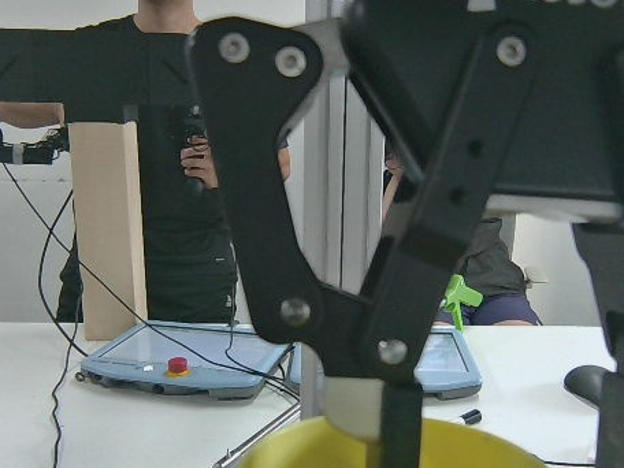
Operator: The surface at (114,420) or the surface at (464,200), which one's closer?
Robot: The surface at (464,200).
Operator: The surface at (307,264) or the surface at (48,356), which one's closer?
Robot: The surface at (307,264).
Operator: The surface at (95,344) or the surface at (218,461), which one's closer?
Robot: The surface at (218,461).
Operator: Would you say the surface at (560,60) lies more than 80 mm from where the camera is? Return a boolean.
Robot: True
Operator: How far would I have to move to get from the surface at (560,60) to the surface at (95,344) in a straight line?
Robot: 1148 mm.
